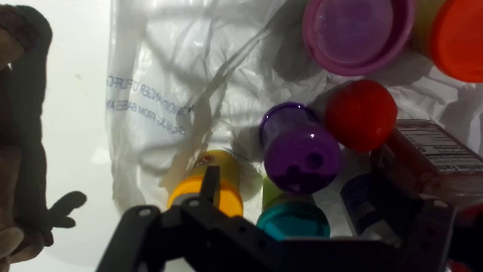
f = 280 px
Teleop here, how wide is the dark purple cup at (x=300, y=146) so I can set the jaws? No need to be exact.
It's about 0.04 meters across.
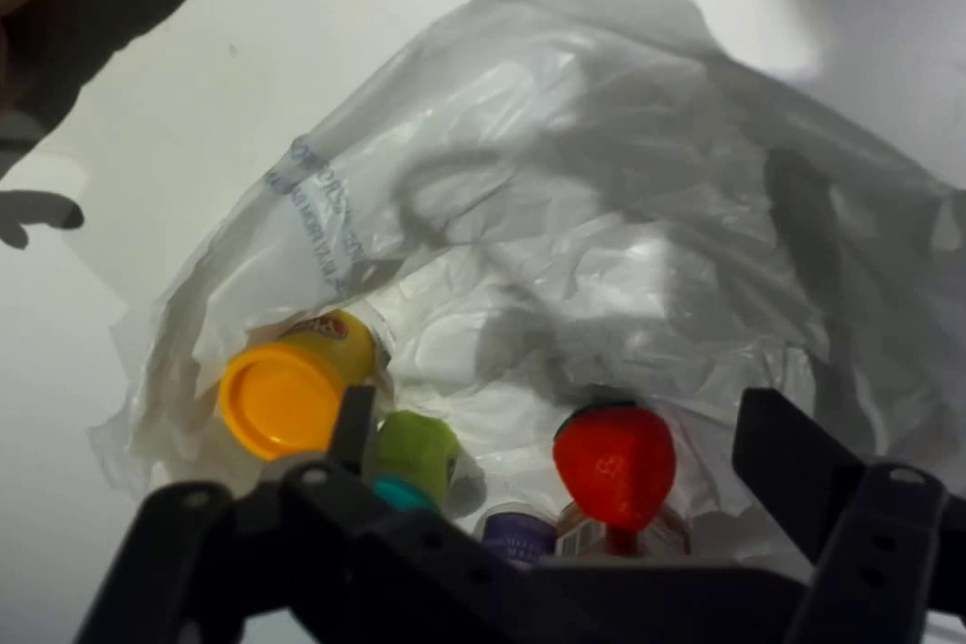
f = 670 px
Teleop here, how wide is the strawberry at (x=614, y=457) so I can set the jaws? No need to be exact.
It's about 0.04 meters across.
